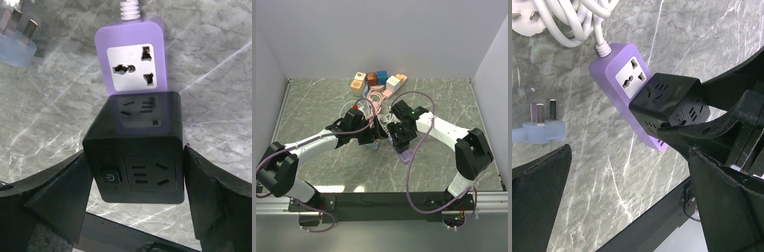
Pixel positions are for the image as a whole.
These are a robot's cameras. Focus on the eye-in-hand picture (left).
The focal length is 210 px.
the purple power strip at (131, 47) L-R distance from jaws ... Left by 0.5 centimetres.
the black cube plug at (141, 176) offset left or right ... Right by 0.3 centimetres.
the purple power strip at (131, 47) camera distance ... 14.5 centimetres.
